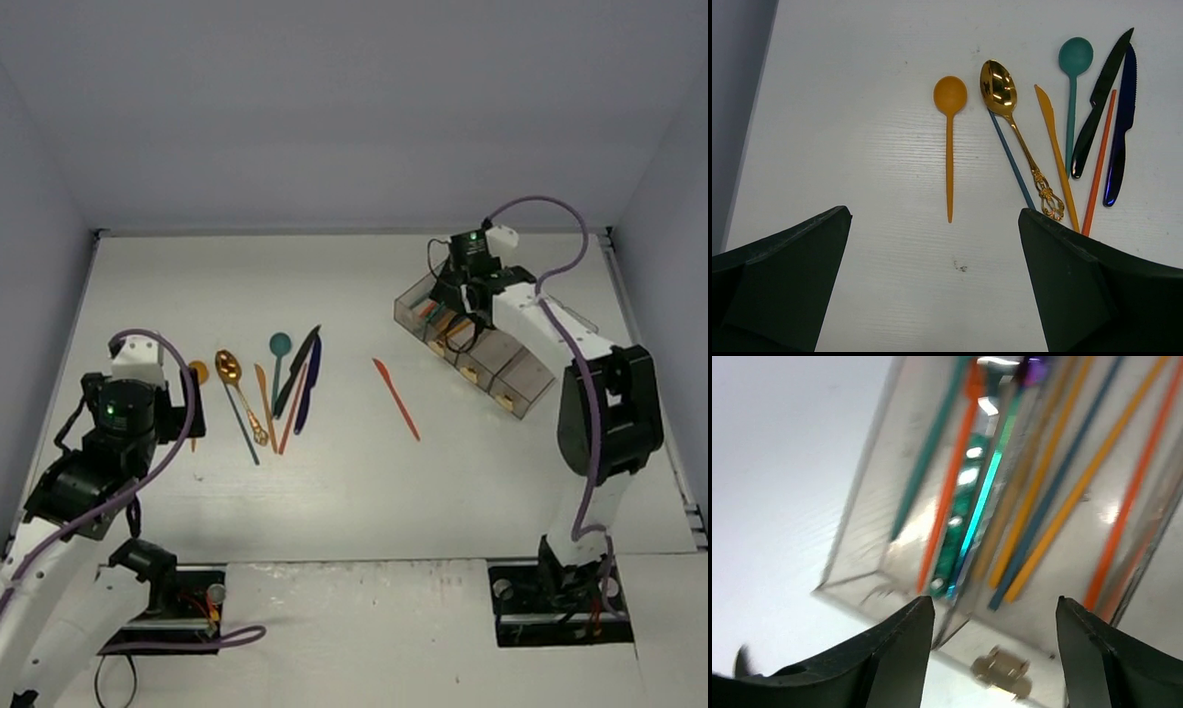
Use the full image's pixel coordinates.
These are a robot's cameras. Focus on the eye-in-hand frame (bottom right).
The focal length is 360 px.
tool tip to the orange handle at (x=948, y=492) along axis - 0.11 m
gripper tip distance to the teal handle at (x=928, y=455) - 0.14 m
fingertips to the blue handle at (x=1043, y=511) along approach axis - 0.09 m
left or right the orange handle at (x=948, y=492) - Left
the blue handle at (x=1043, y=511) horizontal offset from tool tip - Right by 0.03 m
